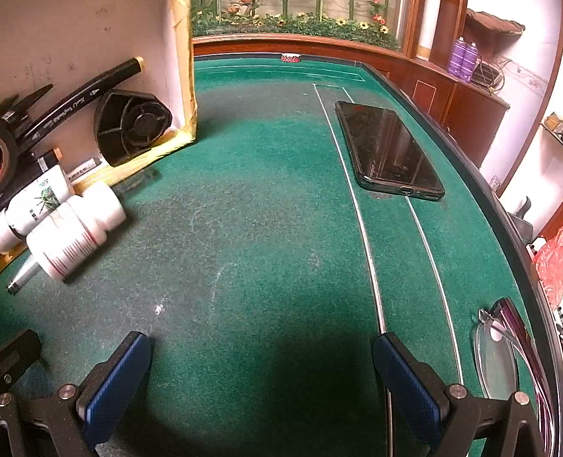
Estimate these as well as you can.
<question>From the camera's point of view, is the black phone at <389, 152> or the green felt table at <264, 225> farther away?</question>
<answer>black phone</answer>
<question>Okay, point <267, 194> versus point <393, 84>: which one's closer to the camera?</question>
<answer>point <267, 194></answer>
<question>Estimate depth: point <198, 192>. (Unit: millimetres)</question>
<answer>174</answer>
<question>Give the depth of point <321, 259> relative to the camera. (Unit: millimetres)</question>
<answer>141</answer>
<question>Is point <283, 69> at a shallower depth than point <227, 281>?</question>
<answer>no</answer>
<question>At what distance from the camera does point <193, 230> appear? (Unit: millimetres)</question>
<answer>151</answer>
